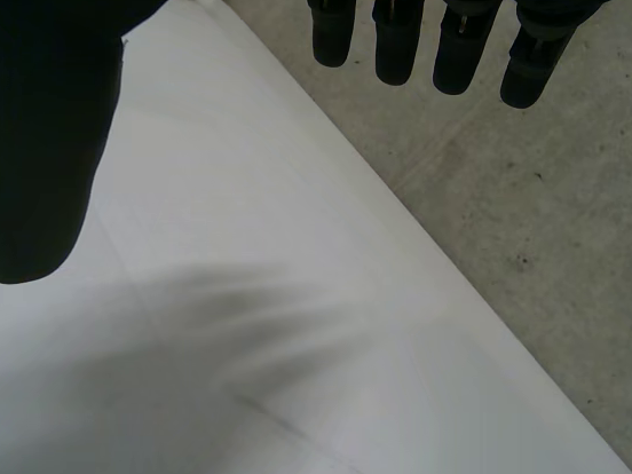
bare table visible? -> yes
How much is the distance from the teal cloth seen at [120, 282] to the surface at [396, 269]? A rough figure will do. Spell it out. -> no teal cloth visible
